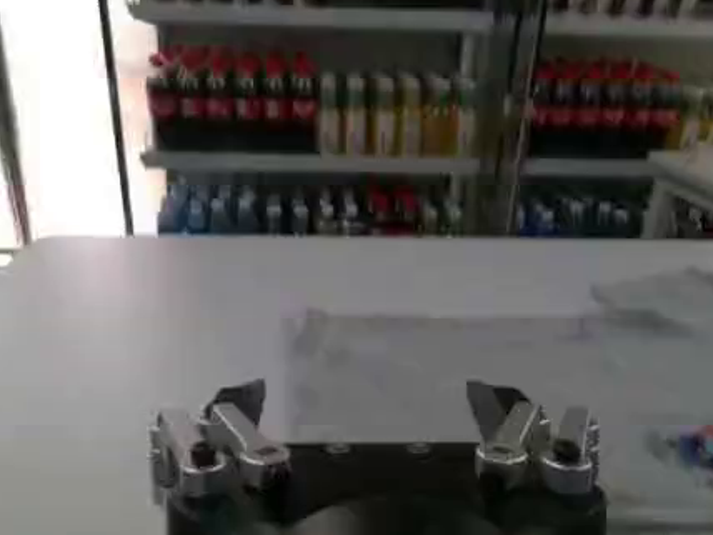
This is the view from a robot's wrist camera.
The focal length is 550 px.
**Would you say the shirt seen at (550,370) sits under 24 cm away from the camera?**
No

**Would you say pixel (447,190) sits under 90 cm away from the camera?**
No

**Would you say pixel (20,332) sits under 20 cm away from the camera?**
No

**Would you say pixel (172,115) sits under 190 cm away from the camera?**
Yes

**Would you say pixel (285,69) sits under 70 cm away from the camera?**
No

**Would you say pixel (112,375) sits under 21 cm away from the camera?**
No

